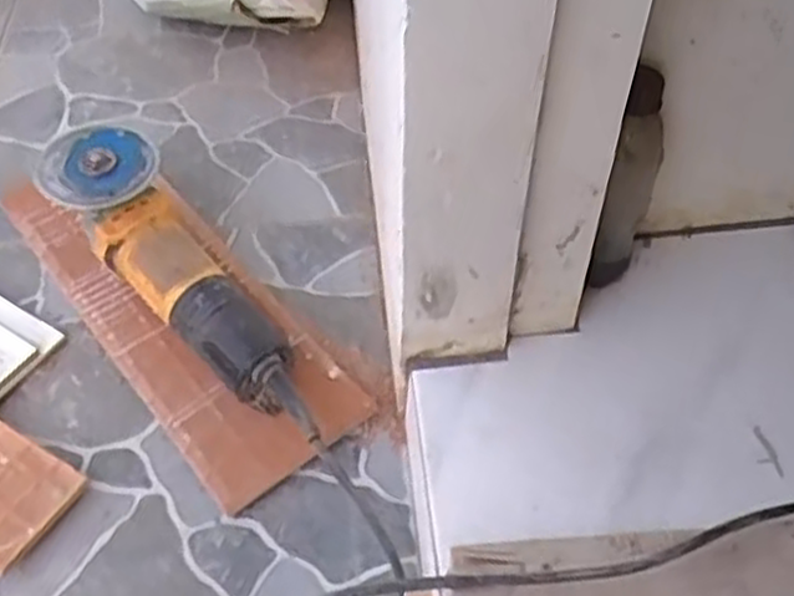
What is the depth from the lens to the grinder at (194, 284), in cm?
72.5
